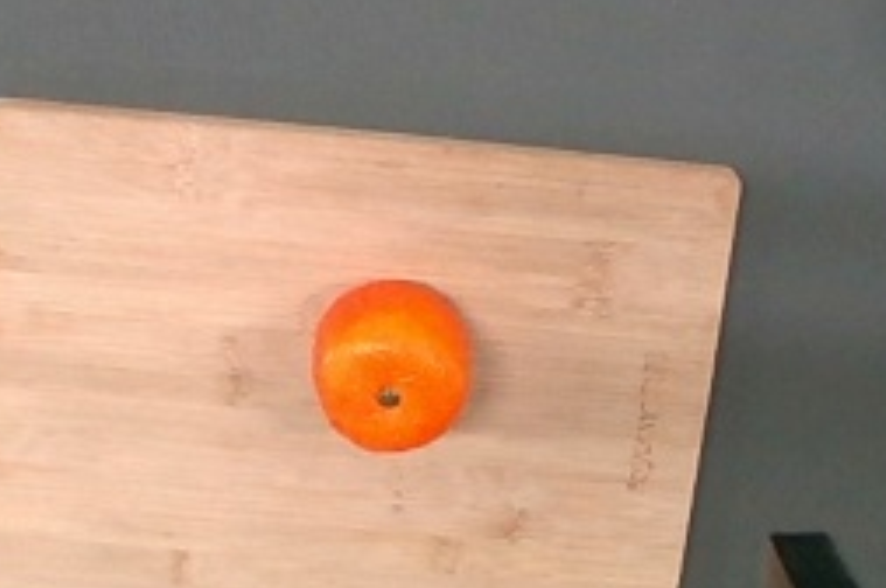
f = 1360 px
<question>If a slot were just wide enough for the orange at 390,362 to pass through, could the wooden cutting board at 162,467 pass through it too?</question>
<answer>no</answer>
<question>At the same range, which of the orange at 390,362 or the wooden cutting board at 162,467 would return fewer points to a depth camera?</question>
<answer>the orange</answer>
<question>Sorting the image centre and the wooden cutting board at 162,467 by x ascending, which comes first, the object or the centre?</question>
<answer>the object</answer>
